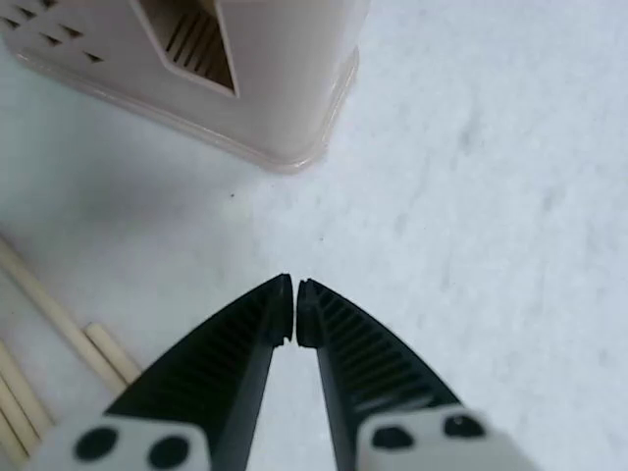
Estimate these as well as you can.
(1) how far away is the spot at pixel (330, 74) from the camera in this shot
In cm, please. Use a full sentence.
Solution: The range from the camera to the spot at pixel (330, 74) is 14 cm.
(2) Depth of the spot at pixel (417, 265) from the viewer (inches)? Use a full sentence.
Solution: Measured from the camera, the spot at pixel (417, 265) is 8 in away.
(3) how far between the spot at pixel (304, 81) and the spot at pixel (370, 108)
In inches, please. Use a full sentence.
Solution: The distance separating the spot at pixel (304, 81) and the spot at pixel (370, 108) is roughly 3 in.
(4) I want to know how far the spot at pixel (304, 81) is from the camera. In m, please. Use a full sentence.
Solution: From the lens, the spot at pixel (304, 81) is about 0.13 m away.
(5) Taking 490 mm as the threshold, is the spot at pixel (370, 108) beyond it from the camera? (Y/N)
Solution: N
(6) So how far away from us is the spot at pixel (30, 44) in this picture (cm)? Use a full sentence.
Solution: In this image, the depth of the spot at pixel (30, 44) is roughly 17 cm.
